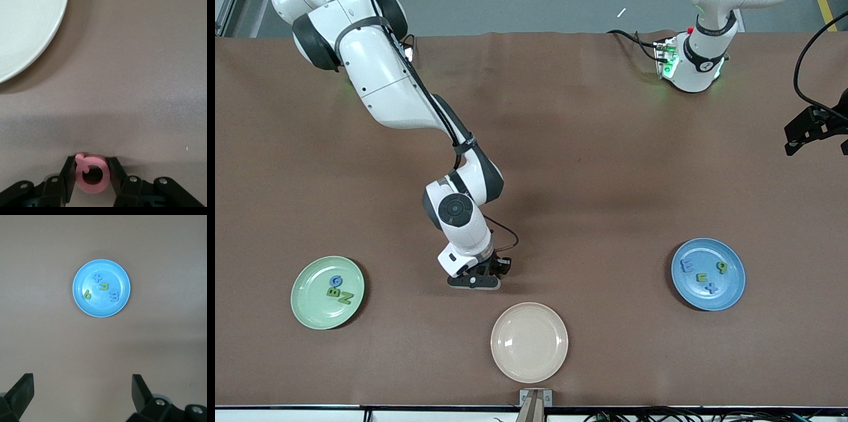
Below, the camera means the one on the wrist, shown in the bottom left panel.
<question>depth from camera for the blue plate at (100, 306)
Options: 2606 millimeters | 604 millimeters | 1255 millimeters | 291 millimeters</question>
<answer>604 millimeters</answer>
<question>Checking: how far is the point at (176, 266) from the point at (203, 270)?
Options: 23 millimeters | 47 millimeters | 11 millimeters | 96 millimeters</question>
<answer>96 millimeters</answer>
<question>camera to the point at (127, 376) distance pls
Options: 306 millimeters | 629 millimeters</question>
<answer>629 millimeters</answer>
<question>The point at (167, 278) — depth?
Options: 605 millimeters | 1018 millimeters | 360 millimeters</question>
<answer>605 millimeters</answer>
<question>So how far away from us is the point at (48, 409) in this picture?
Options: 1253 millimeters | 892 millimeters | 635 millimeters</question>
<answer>635 millimeters</answer>
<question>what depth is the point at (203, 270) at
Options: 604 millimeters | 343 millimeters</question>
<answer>604 millimeters</answer>
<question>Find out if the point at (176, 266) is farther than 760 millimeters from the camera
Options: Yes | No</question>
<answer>No</answer>
